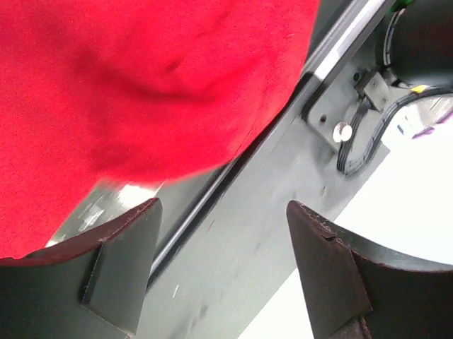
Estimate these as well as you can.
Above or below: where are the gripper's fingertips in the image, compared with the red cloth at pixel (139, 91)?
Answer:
Below
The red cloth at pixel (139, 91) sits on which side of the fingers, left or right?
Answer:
Left
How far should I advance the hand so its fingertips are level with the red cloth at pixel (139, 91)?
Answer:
Approximately 0.059 meters
